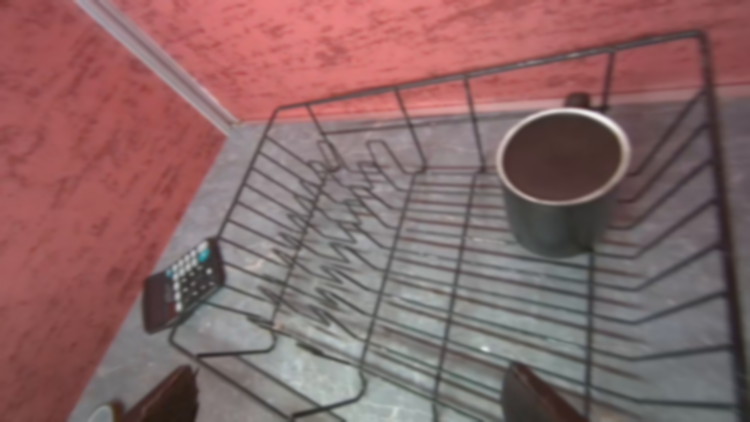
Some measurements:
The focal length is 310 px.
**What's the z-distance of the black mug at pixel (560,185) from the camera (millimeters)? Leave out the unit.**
221

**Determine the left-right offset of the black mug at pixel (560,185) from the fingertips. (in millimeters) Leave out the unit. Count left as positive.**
-155

